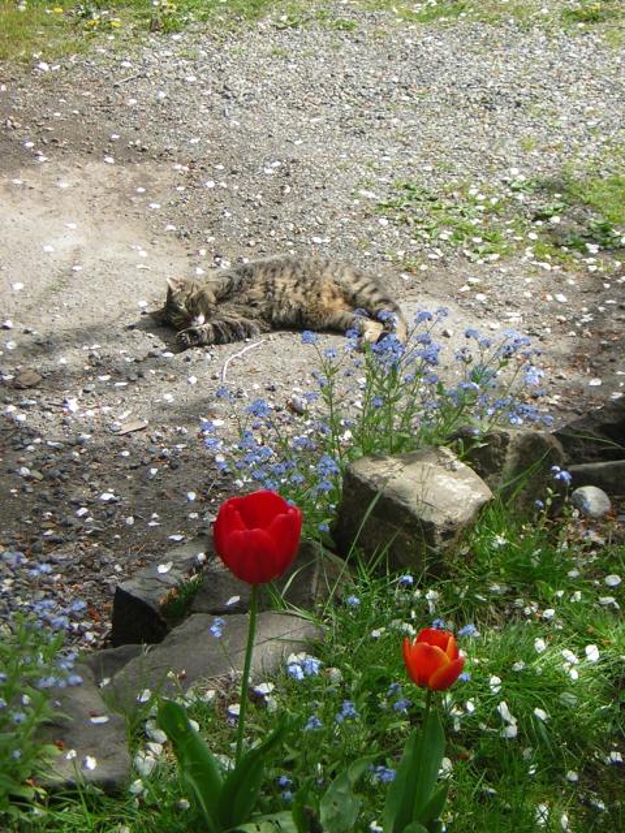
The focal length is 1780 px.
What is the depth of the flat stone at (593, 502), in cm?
223.6
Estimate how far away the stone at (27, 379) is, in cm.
261.1
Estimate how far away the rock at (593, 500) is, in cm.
223.6
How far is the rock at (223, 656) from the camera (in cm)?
189.4
